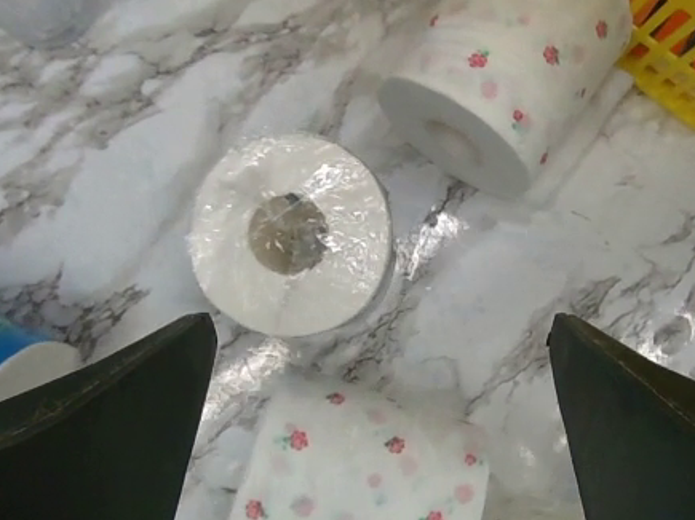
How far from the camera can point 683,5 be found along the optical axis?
1.011 feet

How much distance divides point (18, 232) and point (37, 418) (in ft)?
1.22

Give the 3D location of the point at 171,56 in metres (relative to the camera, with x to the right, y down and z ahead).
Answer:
(-0.118, -0.138, 0.432)

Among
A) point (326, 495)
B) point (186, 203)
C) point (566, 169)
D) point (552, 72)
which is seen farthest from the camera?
point (186, 203)

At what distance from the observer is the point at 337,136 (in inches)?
16.60

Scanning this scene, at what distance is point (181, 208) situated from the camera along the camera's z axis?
41.9 centimetres

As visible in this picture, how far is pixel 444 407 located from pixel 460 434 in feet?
0.25

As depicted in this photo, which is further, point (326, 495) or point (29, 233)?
point (29, 233)

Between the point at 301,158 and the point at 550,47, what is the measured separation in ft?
0.47

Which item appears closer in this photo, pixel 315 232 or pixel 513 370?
pixel 315 232

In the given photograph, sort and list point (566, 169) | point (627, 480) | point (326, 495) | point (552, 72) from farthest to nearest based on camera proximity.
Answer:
point (566, 169)
point (552, 72)
point (326, 495)
point (627, 480)

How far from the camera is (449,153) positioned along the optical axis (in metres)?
0.38

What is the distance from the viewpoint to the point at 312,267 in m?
0.30

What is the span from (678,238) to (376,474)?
0.866ft

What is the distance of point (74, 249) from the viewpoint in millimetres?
417

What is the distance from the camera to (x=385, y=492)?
0.29 meters

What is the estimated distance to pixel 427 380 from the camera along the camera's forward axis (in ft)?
1.31

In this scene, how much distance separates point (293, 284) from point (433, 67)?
13.3 centimetres

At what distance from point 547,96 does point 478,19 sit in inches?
2.13

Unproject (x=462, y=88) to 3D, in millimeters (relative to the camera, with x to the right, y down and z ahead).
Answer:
(58, -87, 312)

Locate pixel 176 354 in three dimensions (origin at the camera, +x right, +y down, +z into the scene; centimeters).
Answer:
(-3.4, 1.9, 13.0)

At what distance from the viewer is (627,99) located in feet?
1.37

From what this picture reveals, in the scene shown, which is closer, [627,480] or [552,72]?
[627,480]
